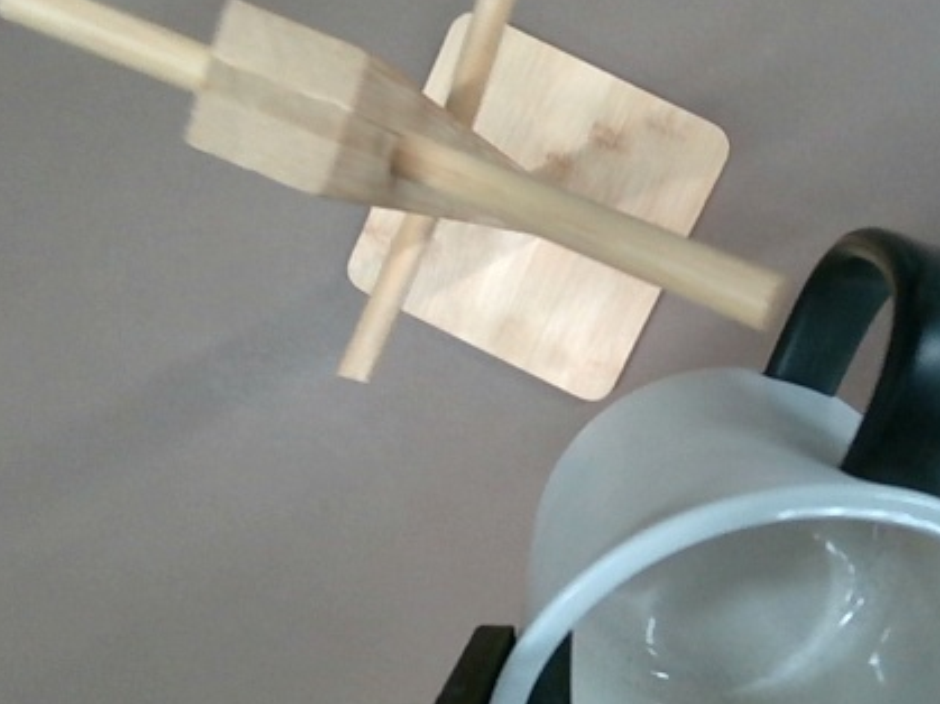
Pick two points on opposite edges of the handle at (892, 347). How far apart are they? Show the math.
Actual size ≈ 3.4 cm
Endpoints: (841, 467), (935, 249)
Size in pixels = √((935 - 841)² + (467 - 249)²) = 237 px
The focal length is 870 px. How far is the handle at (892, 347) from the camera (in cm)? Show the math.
Distance = focal length × actual size / size in pixels = 870 × 3.4 / 237 = 12.5 cm
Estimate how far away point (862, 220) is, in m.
0.459
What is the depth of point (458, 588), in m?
0.503
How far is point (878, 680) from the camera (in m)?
0.184
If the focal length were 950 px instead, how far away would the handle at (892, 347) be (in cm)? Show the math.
Distance = focal length × actual size / size in pixels = 950 × 3.4 / 237 = 13.6 cm
